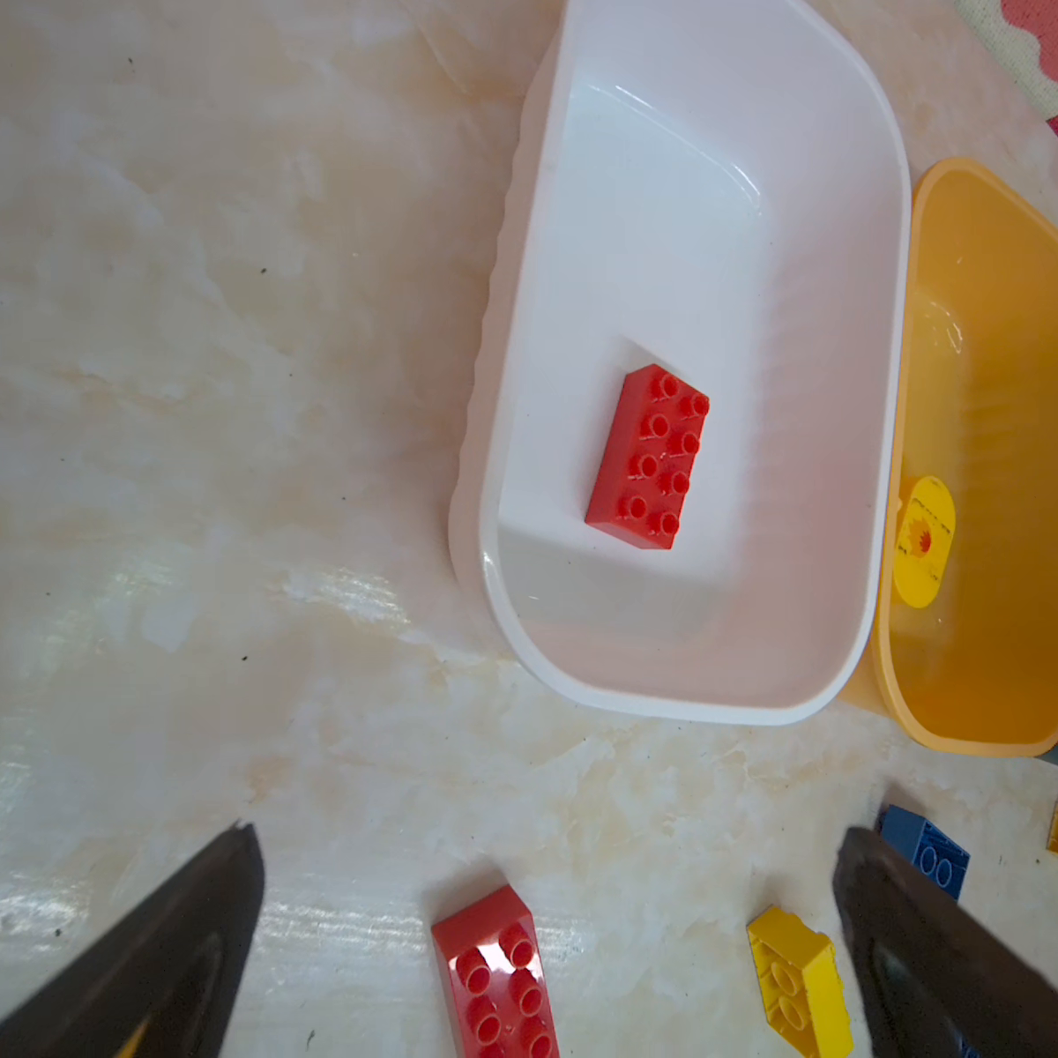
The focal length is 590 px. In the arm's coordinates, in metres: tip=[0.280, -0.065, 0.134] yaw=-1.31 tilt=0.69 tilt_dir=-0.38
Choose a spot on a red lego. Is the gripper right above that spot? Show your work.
Red lego: pixel (661, 406)
Spot straight below the gripper: (380, 700)
Error right in the picture ~ 0.105 m
Error up in the picture ~ 0.104 m
Picture right, in the arm's axes = (cos(yaw), sin(yaw)) = (cos(-1.31), sin(-1.31)) = (0.258, -0.966)
Picture up, in the arm's axes = (-sin(yaw), cos(yaw)) = (0.966, 0.258)
Move = error right * picture right + error up * picture up = 0.105 * (0.258, -0.966) + 0.104 * (0.966, 0.258) = (0.128, -0.075) m
Goal = tip + move = (0.280, -0.065) + (0.128, -0.075) = (0.408, -0.140) m
Distance to move = sqrt(0.128**2 + (-0.075)**2) = 0.148 m
Lined up (within 0.02 m)? 0.148 >= 0.02, so no
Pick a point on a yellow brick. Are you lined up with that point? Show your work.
Yellow brick: pixel (791, 953)
Spot straight below the gripper: (380, 700)
Error right in the picture ~ 0.174 m
Error up in the picture ~ -0.115 m
Picture right, in the arm's axes = (cos(yaw), sin(yaw)) = (cos(-1.31), sin(-1.31)) = (0.258, -0.966)
Picture up, in the arm's axes = (-sin(yaw), cos(yaw)) = (0.966, 0.258)
Move = error right * picture right + error up * picture up = 0.174 * (0.258, -0.966) + (-0.115) * (0.966, 0.258) = (-0.066, -0.198) m
Goal = tip + move = (0.280, -0.065) + (-0.066, -0.198) = (0.214, -0.263) m
Distance to move = sqrt((-0.066)**2 + (-0.198)**2) = 0.209 m
Lined up (within 0.02 m)? 0.209 >= 0.02, so no
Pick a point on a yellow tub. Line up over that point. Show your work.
Yellow tub: pixel (979, 659)
Spot straight below the gripper: (380, 700)
Error right in the picture ~ 0.323 m
Error up in the picture ~ -0.006 m, after correcting for the viewing angle (in raw pixels, the point is above the landing spot)
Picture right, in the arm's axes = (cos(yaw), sin(yaw)) = (cos(-1.31), sin(-1.31)) = (0.258, -0.966)
Picture up, in the arm's axes = (-sin(yaw), cos(yaw)) = (0.966, 0.258)
Move = error right * picture right + error up * picture up = 0.323 * (0.258, -0.966) + (-0.006) * (0.966, 0.258) = (0.078, -0.314) m
Goal = tip + move = (0.280, -0.065) + (0.078, -0.314) = (0.358, -0.379) m
Distance to move = sqrt(0.078**2 + (-0.314)**2) = 0.324 m
Already lined up (within 0.02 m)? 0.324 >= 0.02, so no
